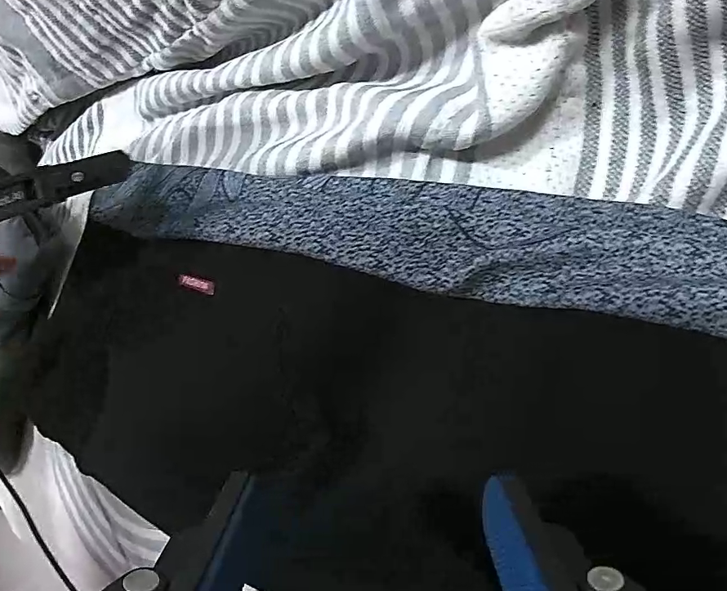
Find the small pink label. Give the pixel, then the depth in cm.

(194, 284), 24.8cm

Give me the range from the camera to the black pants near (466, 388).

17.7cm

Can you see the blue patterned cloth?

yes

